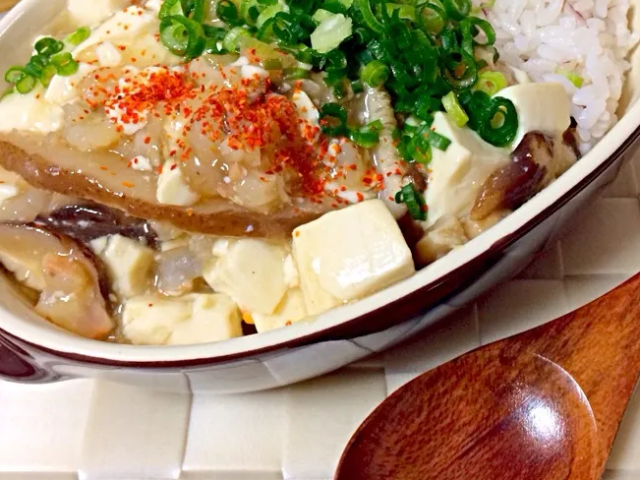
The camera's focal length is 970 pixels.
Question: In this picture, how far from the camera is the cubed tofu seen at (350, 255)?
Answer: 19.0 cm

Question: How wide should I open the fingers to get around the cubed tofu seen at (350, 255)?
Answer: 2.2 cm

